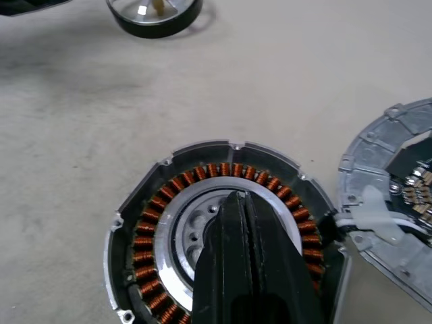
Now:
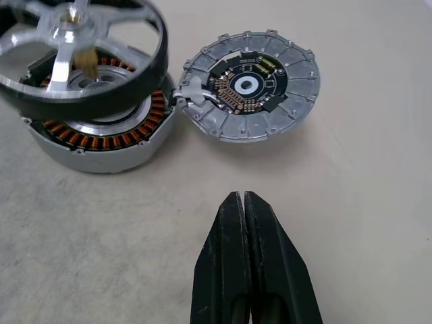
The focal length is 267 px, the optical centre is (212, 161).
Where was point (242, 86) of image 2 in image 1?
out of view
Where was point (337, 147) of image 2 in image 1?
out of view
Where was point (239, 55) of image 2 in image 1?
[430, 136]
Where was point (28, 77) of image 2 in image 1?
[120, 222]
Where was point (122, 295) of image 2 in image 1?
out of view
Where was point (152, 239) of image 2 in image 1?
out of view
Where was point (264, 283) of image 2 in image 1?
on the gripper
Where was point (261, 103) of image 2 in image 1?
out of view
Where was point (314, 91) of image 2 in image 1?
out of view
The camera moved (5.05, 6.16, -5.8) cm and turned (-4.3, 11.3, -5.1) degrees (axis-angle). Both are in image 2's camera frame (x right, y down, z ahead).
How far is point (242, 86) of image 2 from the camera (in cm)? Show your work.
In image 1: out of view, so can't triangulate
Depth ~ 17.0 cm
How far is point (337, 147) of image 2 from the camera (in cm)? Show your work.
In image 1: out of view, so can't triangulate
Depth ~ 19.9 cm
